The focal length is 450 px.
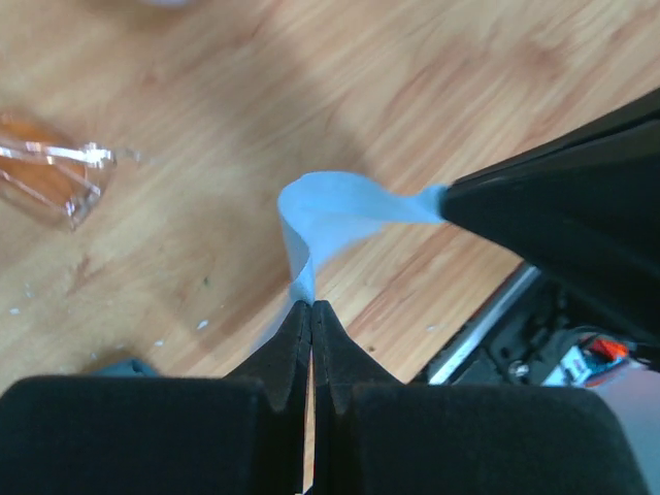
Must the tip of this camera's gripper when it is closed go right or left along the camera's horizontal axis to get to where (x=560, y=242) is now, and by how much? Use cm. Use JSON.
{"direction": "right", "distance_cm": 7.8}

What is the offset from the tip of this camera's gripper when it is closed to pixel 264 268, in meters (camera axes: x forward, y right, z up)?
(0.124, -0.035, 0.007)

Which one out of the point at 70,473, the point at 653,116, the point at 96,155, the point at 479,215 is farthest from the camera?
the point at 96,155

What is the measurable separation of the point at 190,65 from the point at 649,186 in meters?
0.22

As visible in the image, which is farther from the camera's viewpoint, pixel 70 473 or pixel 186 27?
pixel 186 27

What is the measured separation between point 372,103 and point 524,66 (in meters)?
0.14

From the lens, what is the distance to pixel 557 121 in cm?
36.1

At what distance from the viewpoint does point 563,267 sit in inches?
5.66

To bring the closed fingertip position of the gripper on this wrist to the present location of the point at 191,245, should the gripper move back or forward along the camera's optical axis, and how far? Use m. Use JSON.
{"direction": "forward", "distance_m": 0.105}

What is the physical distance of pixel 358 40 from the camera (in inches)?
11.22

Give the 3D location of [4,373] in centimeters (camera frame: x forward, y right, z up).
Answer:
(22.2, -16.9, -6.5)

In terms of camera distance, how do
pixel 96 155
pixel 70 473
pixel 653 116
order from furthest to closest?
pixel 96 155, pixel 653 116, pixel 70 473

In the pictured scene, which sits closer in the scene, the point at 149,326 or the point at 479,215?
the point at 479,215

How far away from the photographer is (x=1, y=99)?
0.693 ft

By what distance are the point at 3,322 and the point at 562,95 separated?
1.351 feet

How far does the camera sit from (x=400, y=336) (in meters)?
0.32

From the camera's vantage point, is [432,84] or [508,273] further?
[508,273]

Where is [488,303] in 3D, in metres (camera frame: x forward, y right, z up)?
(0.350, 0.123, -0.044)

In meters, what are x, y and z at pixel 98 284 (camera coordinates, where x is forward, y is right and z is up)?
(0.236, -0.126, -0.020)

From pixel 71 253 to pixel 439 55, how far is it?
0.870 feet

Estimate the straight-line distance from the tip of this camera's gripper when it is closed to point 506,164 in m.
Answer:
0.08

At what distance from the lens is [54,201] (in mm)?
224

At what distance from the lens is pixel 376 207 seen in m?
0.16

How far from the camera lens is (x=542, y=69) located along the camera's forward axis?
35.0 centimetres

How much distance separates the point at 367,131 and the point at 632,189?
0.19 m

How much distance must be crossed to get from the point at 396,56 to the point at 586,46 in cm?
18.1

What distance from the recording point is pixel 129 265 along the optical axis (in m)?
0.24
